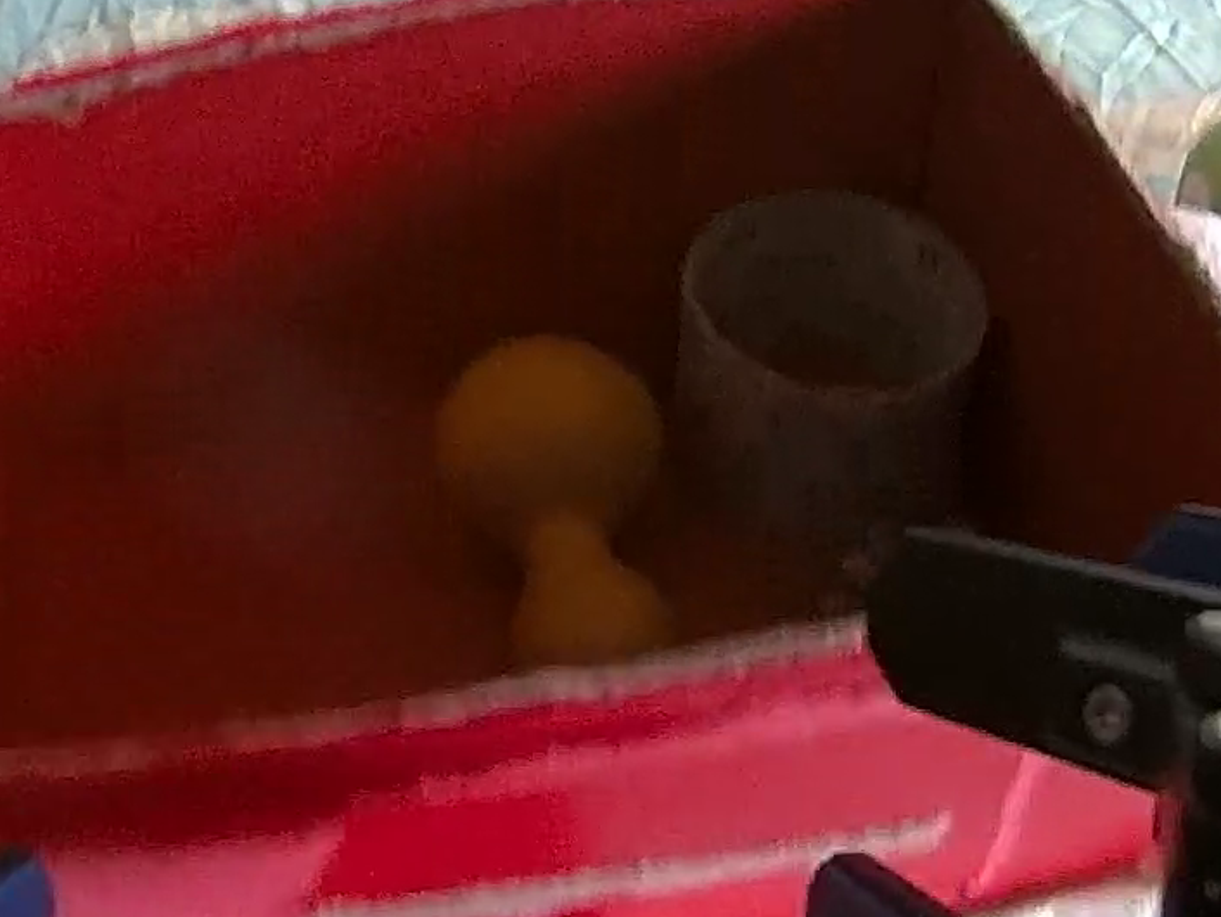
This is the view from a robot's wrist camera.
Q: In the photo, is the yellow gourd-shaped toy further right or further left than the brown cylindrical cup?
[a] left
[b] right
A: [a]
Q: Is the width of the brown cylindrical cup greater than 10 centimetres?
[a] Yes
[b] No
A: [b]
